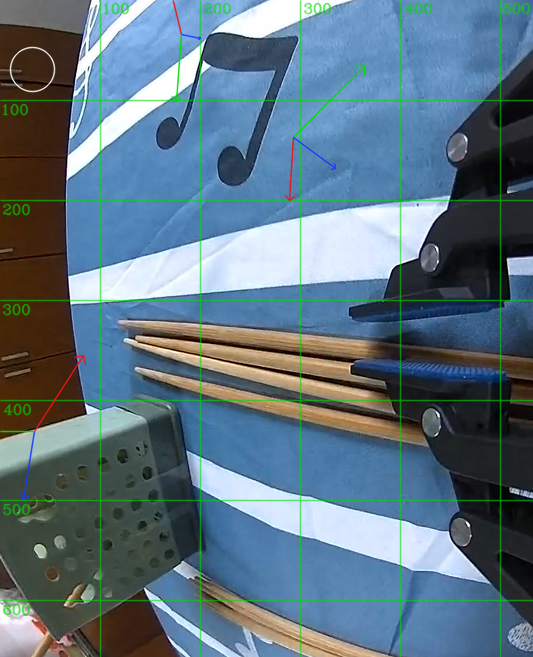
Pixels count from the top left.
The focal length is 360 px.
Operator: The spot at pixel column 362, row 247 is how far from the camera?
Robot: 13.1cm
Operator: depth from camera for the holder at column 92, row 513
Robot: 17.4cm
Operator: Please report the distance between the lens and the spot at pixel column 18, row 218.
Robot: 106.0cm
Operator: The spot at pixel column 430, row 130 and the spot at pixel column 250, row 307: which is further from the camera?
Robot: The spot at pixel column 250, row 307
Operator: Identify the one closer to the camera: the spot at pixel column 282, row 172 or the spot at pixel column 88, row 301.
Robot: The spot at pixel column 282, row 172
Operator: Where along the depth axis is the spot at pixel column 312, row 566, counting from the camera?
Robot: 17.2cm
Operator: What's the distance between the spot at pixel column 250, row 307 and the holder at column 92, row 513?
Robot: 15.3cm
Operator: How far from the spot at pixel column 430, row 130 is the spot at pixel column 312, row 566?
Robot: 22.1cm
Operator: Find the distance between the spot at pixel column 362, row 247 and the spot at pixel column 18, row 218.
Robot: 139.0cm
